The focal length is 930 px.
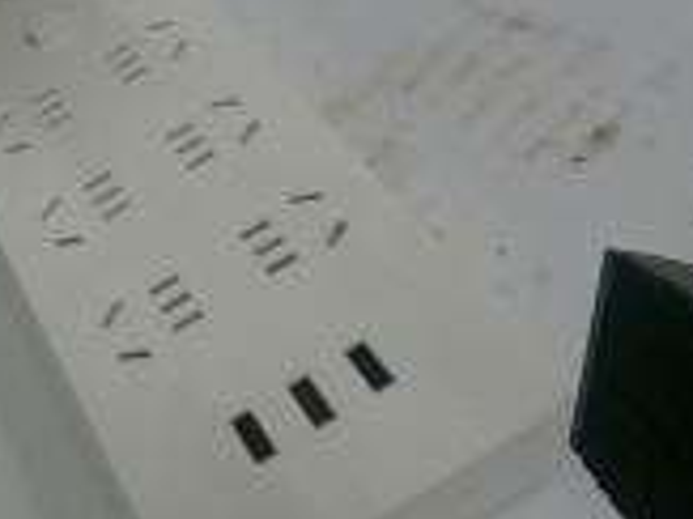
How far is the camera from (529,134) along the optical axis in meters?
0.26

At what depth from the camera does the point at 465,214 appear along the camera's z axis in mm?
251

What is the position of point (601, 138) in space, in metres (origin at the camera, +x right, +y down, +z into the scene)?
(0.063, -0.030, 0.260)

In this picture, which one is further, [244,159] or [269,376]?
[244,159]

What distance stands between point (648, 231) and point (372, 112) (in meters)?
0.08

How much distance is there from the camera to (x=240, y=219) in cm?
22.3

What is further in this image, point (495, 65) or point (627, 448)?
point (495, 65)

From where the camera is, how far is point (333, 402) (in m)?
0.19

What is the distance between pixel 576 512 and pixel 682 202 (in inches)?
3.34

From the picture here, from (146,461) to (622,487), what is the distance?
0.11 meters

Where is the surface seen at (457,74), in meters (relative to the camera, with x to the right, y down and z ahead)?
(0.029, -0.052, 0.283)

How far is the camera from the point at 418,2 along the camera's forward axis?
30.3cm

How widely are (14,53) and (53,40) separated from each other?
1.3cm

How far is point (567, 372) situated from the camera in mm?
220

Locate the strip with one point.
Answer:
[218, 274]

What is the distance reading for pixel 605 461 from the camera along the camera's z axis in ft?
0.36

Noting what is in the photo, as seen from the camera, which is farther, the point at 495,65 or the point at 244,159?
the point at 495,65

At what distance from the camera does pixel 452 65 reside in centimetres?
28.4
